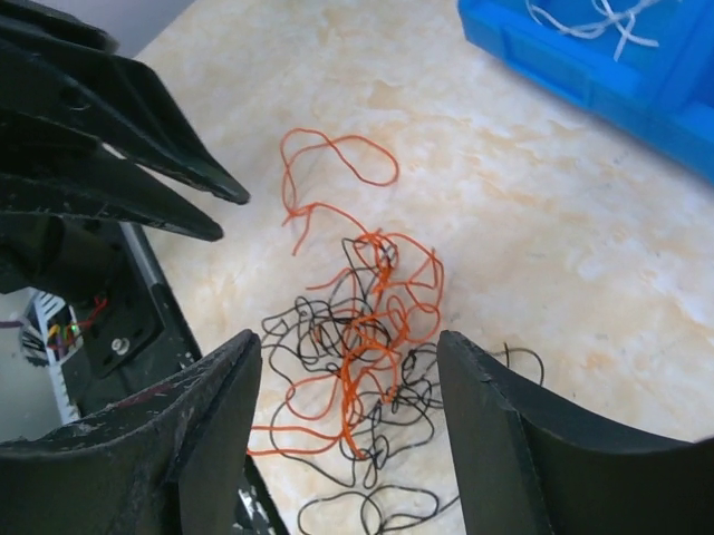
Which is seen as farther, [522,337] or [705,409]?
[522,337]

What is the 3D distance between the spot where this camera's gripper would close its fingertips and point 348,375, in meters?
0.174

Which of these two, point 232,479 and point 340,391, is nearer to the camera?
point 232,479

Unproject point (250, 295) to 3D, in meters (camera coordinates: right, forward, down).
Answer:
(-0.083, 0.379, 0.022)

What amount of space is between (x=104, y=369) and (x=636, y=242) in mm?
403

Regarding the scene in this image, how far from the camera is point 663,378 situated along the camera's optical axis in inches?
9.80

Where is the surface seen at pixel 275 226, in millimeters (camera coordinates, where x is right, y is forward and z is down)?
(-67, 395, -33)

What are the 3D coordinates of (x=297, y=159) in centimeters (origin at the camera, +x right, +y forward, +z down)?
(-5.1, 41.3, -9.2)

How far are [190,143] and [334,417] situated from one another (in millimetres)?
191

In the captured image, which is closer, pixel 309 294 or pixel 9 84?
pixel 9 84

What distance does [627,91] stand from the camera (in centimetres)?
25.7

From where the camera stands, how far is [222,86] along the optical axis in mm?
493

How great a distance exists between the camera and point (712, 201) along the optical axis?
271 millimetres

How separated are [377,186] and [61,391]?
1.056ft

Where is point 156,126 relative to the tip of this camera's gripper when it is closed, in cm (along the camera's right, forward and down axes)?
(-8.4, 5.9, -8.2)

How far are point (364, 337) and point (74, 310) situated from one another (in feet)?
0.927

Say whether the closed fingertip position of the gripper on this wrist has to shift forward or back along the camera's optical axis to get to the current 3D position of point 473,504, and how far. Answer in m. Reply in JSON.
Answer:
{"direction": "back", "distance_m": 0.044}

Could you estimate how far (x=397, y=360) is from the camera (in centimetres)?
31.0

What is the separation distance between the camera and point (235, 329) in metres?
0.372

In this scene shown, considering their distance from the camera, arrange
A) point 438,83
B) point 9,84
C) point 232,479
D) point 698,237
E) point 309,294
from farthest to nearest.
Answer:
point 438,83 → point 309,294 → point 698,237 → point 9,84 → point 232,479

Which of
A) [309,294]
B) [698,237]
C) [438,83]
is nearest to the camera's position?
[698,237]

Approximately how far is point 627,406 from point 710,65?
0.568 ft

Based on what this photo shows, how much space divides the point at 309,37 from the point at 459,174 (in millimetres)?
232

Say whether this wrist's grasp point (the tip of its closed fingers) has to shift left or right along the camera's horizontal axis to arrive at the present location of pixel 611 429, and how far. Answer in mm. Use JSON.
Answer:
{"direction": "right", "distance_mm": 41}

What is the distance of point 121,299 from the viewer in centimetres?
42.0

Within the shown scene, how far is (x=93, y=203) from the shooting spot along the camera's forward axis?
0.200m

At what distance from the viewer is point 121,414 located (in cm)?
8.2
